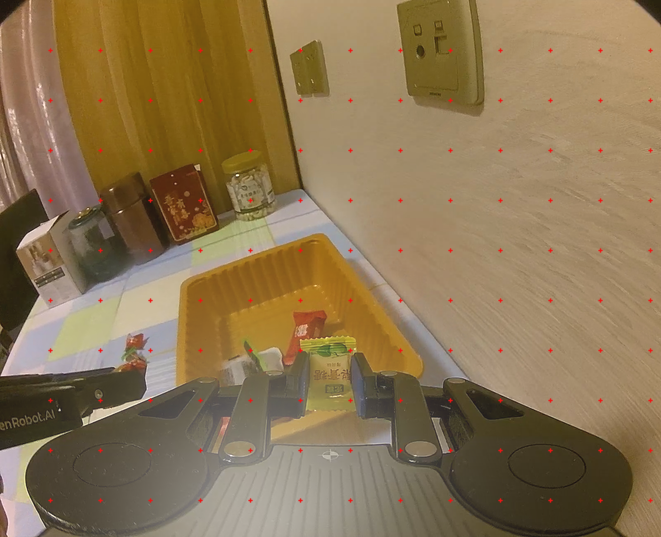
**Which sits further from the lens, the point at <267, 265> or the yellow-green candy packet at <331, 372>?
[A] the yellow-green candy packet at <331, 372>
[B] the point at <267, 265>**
[B]

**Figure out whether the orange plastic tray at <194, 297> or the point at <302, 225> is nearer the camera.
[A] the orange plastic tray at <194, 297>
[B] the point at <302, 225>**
[A]

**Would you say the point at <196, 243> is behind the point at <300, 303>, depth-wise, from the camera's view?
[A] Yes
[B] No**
[A]

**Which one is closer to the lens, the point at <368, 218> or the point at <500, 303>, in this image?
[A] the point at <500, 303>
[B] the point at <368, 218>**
[A]

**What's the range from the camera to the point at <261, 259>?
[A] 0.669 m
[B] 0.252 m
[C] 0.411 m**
[C]

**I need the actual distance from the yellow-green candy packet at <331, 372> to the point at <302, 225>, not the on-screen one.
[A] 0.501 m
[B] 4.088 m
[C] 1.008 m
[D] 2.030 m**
[A]

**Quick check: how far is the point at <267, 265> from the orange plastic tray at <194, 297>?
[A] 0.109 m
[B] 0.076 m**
[A]

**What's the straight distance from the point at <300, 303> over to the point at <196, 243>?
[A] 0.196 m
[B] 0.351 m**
[B]

